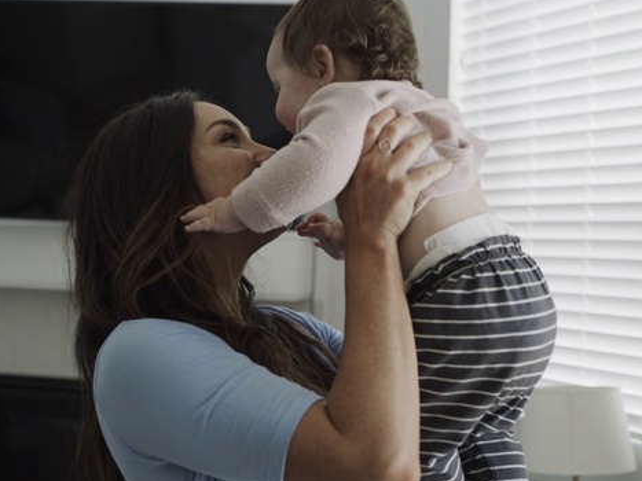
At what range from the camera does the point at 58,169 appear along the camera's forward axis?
3887 millimetres

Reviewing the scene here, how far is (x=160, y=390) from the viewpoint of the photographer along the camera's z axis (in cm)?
116

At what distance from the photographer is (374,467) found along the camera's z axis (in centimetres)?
107

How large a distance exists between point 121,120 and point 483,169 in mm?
2168

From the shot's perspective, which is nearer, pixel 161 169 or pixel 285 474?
pixel 285 474

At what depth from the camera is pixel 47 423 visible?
4148 mm

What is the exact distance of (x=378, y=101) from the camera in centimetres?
128

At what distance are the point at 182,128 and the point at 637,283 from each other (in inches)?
67.8

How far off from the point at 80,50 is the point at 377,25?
8.59 ft

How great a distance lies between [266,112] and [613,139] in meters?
1.27

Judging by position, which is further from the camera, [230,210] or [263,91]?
[263,91]

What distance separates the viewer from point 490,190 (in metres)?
3.40

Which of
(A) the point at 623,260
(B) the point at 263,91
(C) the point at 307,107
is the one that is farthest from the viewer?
(B) the point at 263,91

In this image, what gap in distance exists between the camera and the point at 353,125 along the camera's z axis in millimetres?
1234

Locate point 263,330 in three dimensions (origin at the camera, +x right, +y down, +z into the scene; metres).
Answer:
(-0.07, 0.12, 1.36)

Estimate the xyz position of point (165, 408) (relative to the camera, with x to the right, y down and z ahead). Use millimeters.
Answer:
(-169, 183, 1155)

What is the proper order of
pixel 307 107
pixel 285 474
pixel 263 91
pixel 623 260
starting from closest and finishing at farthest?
pixel 285 474 < pixel 307 107 < pixel 623 260 < pixel 263 91

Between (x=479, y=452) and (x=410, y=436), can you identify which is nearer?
(x=410, y=436)

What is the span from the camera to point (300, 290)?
3.77 meters

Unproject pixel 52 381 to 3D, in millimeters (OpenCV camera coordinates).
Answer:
(-1033, 543, 4108)

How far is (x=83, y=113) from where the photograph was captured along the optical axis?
151 inches

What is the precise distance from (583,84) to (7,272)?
88.1 inches

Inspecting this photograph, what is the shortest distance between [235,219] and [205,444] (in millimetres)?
284
